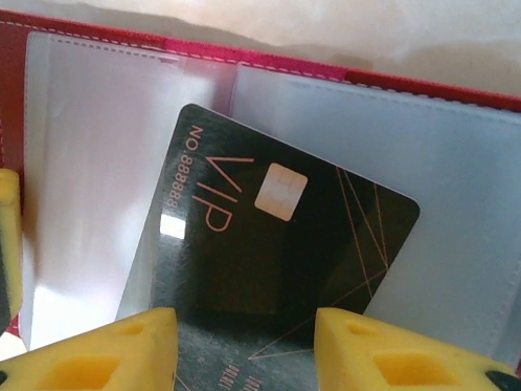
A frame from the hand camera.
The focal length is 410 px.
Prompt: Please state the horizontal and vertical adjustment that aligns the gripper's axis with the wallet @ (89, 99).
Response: You'd move 4.2 cm left and 4.2 cm up.

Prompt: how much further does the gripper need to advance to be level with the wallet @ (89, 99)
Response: Approximately 4.1 cm.

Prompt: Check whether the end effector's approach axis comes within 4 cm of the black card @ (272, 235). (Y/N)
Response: Y

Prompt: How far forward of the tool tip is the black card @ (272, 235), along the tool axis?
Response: Something like 0.9 cm.

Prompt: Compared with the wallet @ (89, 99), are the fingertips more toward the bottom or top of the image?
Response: The fingertips are closer to the bottom edge than the wallet @ (89, 99).

